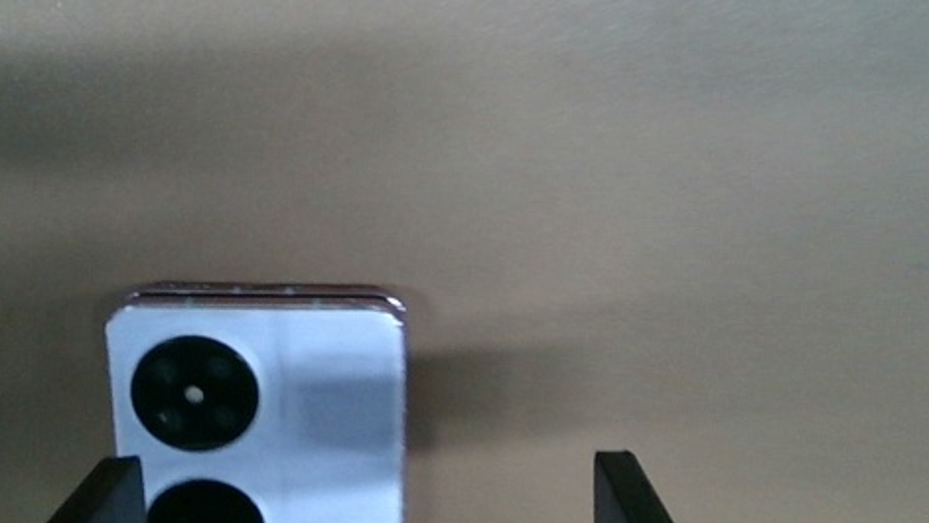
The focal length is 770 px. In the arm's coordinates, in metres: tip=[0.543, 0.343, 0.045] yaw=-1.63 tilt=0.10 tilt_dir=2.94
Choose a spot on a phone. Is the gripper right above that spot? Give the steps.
Phone: at (281, 445)
Going straight down, the gripper lands at: (376, 415)
Gap right in the picture ≈ -0.024 m
Gap up in the picture ≈ -0.007 m
Picture right, in the arm's axes = (cos(yaw), sin(yaw)) = (cos(-1.63), sin(-1.63)) = (-0.059, -0.998)
Picture up, in the arm's axes = (-sin(yaw), cos(yaw)) = (0.998, -0.059)
Move = gap right * picture right + gap up * picture up = -0.024 * (-0.059, -0.998) + (-0.007) * (0.998, -0.059) = (-0.006, 0.024) m
Goal = tip + move = (0.543, 0.343) + (-0.006, 0.024) = (0.537, 0.367) m
Distance to move = sqrt((-0.006)^2 + 0.024^2) = 0.025 m
Lined up (within 0.02 m)? 0.025 >= 0.02, so no
